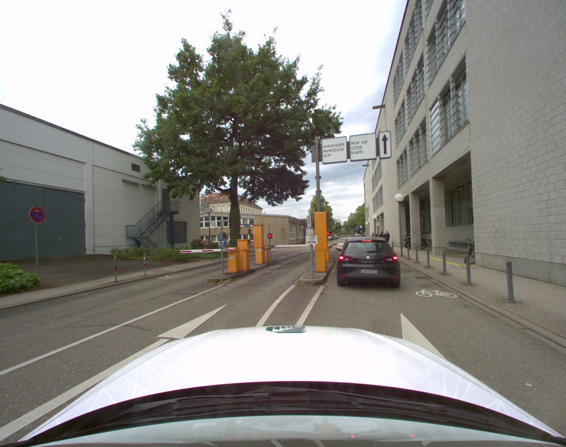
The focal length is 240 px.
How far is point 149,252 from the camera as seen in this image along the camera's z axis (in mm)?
16254

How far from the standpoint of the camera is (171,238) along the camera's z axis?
23039mm

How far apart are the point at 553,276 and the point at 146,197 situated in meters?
24.8

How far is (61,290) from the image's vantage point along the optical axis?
789cm

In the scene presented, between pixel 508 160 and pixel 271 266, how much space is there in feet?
32.6

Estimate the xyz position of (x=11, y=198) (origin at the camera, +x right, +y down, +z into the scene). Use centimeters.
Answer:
(-1449, -130, 1293)

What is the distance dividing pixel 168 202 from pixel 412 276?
22.5 meters

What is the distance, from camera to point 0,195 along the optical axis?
12559 millimetres

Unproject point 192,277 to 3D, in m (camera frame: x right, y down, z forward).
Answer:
(-3.79, 2.22, 9.99)

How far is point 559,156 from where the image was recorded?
597 centimetres

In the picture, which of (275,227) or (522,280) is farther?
(275,227)

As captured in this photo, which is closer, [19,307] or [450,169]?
[19,307]

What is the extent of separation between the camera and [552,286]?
5.92 meters

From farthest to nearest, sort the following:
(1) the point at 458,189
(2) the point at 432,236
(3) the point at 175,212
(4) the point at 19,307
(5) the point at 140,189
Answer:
(3) the point at 175,212, (5) the point at 140,189, (1) the point at 458,189, (2) the point at 432,236, (4) the point at 19,307

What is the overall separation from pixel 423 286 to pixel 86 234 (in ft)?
65.0

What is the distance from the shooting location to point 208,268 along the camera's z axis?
1318 cm

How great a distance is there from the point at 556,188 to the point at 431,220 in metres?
9.43

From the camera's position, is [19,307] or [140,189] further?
[140,189]

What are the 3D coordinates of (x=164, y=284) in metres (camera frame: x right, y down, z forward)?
(-4.25, 2.15, 8.59)

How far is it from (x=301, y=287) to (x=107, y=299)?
544 cm

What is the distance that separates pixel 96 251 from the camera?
55.8ft

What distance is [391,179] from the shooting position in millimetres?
29323

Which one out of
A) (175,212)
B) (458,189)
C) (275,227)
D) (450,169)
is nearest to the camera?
(450,169)
